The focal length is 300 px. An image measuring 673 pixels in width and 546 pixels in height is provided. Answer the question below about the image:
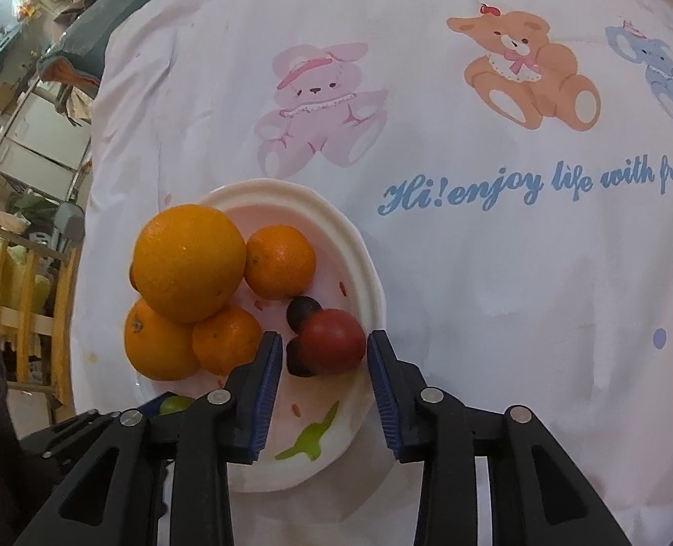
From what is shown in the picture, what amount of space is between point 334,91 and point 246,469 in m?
0.268

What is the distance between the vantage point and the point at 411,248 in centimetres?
15.6

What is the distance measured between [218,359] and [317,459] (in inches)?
3.06

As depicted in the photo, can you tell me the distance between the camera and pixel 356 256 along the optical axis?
0.503 ft

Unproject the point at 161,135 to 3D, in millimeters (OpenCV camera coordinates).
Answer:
(-187, -147, 261)

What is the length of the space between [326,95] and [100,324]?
0.949 feet

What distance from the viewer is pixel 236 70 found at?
0.243 m

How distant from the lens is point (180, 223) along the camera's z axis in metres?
0.129

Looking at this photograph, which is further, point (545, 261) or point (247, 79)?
point (247, 79)

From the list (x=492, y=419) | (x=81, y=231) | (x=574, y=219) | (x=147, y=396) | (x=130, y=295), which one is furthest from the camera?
(x=81, y=231)

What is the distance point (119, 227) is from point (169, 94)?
0.182 m

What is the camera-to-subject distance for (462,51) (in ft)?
0.537

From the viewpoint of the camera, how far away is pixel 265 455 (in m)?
0.154

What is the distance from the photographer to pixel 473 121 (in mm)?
154

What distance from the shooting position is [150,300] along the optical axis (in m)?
0.138

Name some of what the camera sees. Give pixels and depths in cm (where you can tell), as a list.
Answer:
- red tomato (333, 348): 11.3 cm
- white tablecloth (483, 232): 14.2 cm
- white plate (365, 261): 14.9 cm
- wooden railing (2, 291)

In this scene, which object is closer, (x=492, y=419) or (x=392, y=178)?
(x=492, y=419)

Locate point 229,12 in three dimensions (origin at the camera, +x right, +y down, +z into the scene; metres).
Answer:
(-0.149, -0.373, 0.292)
